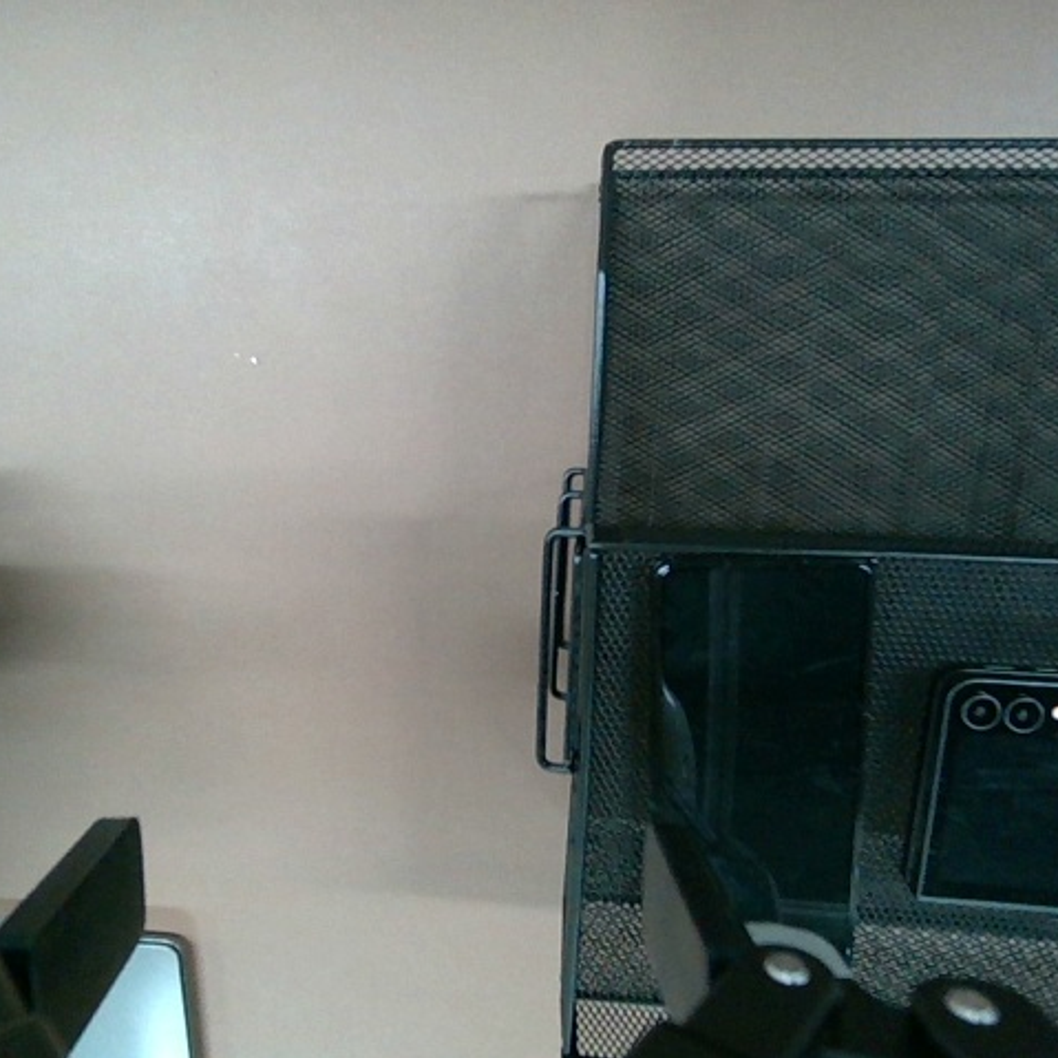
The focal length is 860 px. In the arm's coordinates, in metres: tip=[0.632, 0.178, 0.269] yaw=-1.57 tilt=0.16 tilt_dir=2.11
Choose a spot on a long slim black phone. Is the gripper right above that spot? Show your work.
Long slim black phone: at (763, 727)
Spot straight below the gripper: (503, 548)
Error right in the image ≈ 0.099 m
Error up in the image ≈ -0.033 m
Image right, in the arm's axes = (cos(yaw), sin(yaw)) = (cos(-1.57), sin(-1.57)) = (0.001, -1.000)
Image up, in the arm's axes = (-sin(yaw), cos(yaw)) = (1.000, 0.001)
Move = error right × image right + error up × image up = 0.099 × (0.001, -1.000) + (-0.033) × (1.000, 0.001) = (-0.033, -0.099) m
New position = tip + move = (0.632, 0.178) + (-0.033, -0.099) = (0.599, 0.079) m
Length of the move = √((-0.033)² + (-0.099)²) = 0.104 m
Lined up (within 0.02 m)? 0.104 ≥ 0.02, so no
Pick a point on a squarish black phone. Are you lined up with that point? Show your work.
Squarish black phone: at (1039, 796)
Spot straight below the gripper: (503, 548)
Error right in the image ≈ 0.190 m
Error up in the image ≈ -0.053 m
Image right, in the arm's axes = (cos(yaw), sin(yaw)) = (cos(-1.57), sin(-1.57)) = (0.001, -1.000)
Image up, in the arm's axes = (-sin(yaw), cos(yaw)) = (1.000, 0.001)
Move = error right × image right + error up × image up = 0.190 × (0.001, -1.000) + (-0.053) × (1.000, 0.001) = (-0.053, -0.190) m
New position = tip + move = (0.632, 0.178) + (-0.053, -0.190) = (0.579, -0.012) m
Length of the move = √((-0.053)² + (-0.190)²) = 0.197 m
Lined up (within 0.02 m)? 0.197 ≥ 0.02, so no
